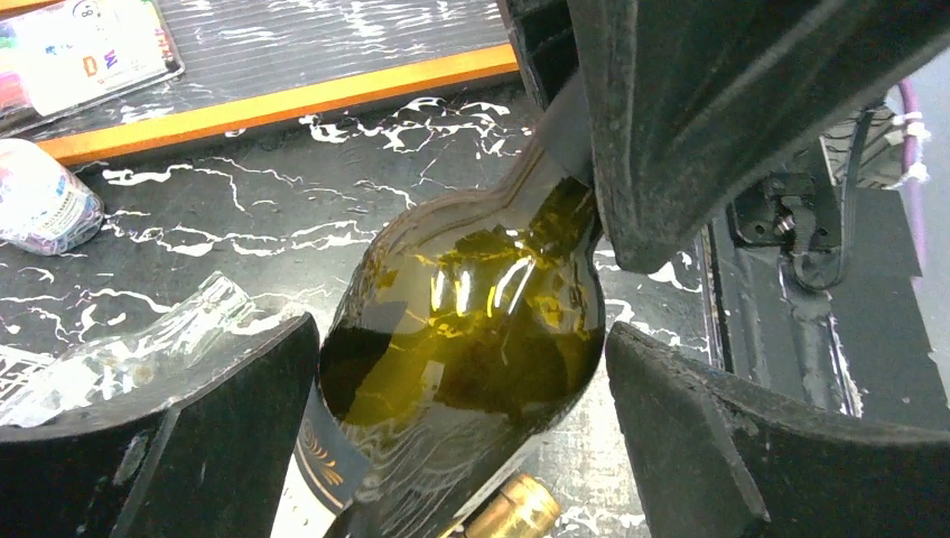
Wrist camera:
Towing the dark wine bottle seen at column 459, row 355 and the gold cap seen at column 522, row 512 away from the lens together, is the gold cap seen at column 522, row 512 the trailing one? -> No.
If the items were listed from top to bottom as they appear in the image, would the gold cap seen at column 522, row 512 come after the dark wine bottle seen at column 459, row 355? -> Yes.
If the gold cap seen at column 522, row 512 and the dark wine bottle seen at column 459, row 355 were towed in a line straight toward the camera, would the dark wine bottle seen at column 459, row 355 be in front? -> Yes.
